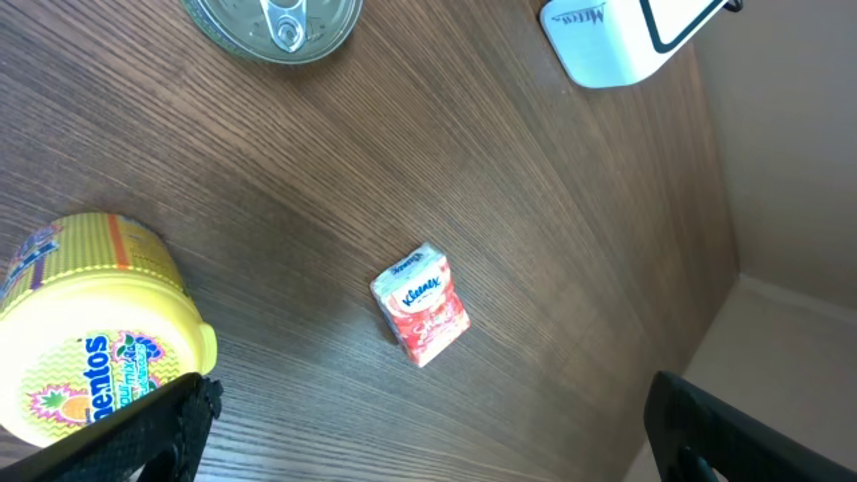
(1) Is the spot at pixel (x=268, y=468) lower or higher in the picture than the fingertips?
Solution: lower
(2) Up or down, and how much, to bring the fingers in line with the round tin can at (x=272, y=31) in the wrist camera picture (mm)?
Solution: 72 mm up
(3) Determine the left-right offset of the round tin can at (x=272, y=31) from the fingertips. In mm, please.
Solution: 65 mm to the left
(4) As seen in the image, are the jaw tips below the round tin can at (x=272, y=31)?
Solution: yes
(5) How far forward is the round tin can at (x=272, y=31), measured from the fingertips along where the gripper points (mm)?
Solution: 130 mm
